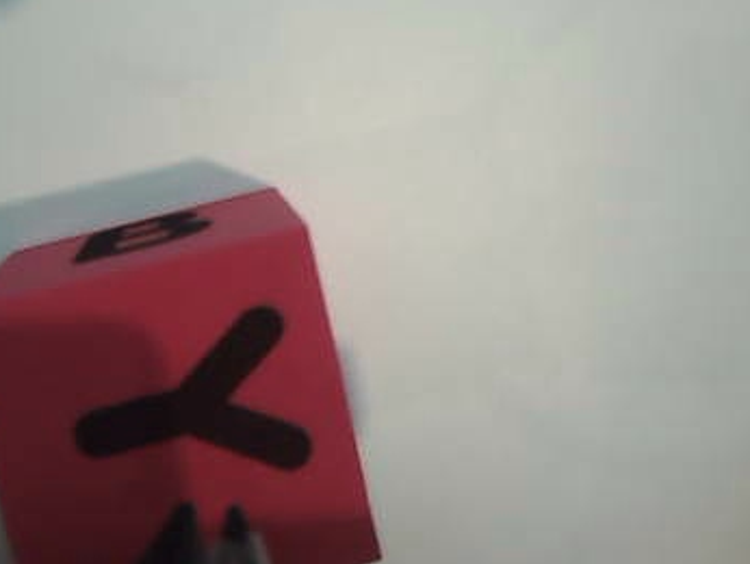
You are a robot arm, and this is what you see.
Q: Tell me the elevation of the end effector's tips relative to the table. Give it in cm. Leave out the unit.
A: 9.4
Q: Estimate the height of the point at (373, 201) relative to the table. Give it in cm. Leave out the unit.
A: 0.0
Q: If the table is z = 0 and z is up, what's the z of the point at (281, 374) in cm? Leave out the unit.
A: 5.1
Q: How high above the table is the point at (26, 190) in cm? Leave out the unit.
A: 0.0
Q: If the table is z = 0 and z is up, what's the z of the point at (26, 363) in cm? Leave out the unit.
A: 5.1
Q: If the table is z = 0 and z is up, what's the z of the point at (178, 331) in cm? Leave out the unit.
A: 5.1
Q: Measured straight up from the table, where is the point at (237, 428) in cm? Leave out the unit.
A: 5.1
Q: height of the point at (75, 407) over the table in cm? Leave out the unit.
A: 5.1
